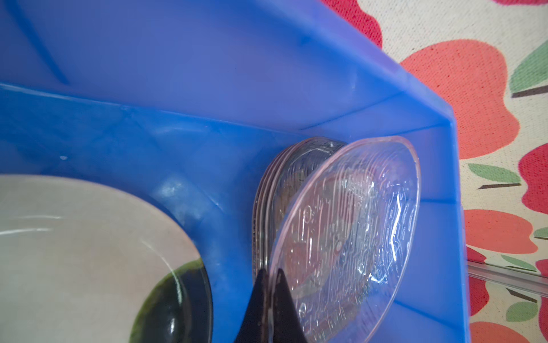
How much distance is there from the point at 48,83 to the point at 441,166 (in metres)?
0.258

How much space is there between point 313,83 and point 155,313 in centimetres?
13.7

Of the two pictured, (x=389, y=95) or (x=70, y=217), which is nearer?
(x=70, y=217)

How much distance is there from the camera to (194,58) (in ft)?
0.238

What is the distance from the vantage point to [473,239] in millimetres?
445

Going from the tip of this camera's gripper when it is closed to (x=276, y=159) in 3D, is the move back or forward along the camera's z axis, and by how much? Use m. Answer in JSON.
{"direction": "forward", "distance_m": 0.047}

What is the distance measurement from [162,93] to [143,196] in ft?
0.184

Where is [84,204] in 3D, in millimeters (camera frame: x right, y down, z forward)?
(-79, 15, 82)

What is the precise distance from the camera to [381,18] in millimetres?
197

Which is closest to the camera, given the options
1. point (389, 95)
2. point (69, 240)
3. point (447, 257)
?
point (69, 240)

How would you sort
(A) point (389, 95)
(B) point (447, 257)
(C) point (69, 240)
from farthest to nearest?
(B) point (447, 257)
(A) point (389, 95)
(C) point (69, 240)

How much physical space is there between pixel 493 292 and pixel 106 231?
808mm

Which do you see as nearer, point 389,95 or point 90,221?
point 90,221

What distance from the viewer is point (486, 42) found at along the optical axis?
7.09 inches

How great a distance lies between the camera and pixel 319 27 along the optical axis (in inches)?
2.50

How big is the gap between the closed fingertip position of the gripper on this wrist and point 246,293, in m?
0.066

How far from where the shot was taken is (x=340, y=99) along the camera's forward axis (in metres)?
0.112

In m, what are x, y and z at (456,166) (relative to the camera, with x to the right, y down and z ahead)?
(0.154, -0.001, 0.158)

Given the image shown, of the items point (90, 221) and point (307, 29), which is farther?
point (90, 221)

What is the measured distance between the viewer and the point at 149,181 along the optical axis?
0.370 feet

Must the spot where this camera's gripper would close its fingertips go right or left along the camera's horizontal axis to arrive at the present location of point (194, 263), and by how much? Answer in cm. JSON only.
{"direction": "left", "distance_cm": 4.2}

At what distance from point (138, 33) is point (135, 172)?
0.241 ft

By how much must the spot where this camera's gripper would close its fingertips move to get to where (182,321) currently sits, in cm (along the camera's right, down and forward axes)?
(-4.6, 2.6, 0.9)

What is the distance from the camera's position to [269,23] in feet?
0.191

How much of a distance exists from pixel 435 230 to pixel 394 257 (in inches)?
1.57

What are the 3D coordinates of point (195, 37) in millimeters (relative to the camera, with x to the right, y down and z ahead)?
(-24, -40, 62)

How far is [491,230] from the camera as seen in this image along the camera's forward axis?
15.47 inches
